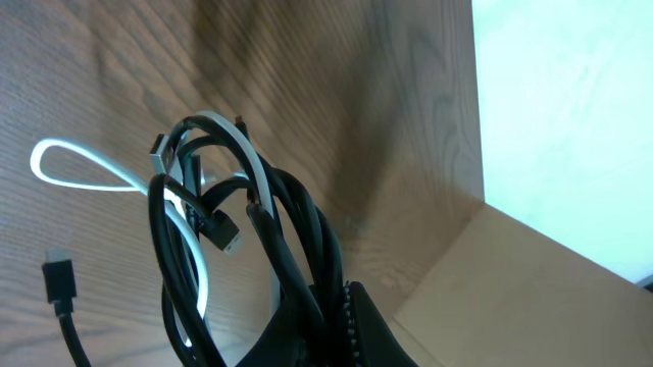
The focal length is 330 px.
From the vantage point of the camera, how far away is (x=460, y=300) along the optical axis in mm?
847

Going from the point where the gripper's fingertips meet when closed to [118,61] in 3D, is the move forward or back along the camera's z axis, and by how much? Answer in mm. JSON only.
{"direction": "forward", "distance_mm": 107}

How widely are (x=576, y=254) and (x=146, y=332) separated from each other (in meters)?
0.893

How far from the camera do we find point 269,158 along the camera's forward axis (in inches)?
12.74

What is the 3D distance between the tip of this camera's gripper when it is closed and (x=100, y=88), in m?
0.199

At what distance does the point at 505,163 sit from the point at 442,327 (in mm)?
444

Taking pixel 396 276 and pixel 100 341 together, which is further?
pixel 396 276

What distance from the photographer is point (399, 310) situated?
903 millimetres

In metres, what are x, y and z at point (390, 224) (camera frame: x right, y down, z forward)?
(0.108, 0.072, 0.586)

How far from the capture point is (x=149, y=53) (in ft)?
0.690

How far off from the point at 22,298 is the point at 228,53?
23.0 centimetres

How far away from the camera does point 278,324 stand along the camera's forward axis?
6.8cm

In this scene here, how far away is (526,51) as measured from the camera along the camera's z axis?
0.416 m

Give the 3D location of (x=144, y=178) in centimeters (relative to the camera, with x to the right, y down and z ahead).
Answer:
(-14.0, -0.4, 25.0)

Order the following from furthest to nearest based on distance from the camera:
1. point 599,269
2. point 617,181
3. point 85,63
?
point 599,269 > point 617,181 > point 85,63

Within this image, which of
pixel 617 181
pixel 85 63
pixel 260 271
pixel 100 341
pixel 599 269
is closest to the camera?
pixel 85 63

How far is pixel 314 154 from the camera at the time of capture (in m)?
0.364

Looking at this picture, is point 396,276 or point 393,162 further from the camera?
point 396,276

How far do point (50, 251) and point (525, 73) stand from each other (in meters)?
0.551

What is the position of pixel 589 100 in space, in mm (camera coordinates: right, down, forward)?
(327, -105, 412)

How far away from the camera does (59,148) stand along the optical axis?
204 millimetres

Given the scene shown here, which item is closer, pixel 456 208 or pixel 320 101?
pixel 320 101

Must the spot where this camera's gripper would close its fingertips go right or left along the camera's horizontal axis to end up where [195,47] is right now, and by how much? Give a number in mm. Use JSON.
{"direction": "left", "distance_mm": 91}

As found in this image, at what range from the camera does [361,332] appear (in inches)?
2.57

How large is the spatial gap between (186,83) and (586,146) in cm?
53.9

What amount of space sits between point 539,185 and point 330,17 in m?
0.577

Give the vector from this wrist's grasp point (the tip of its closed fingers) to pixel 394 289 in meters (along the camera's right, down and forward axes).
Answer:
(0.157, 0.217, 0.695)
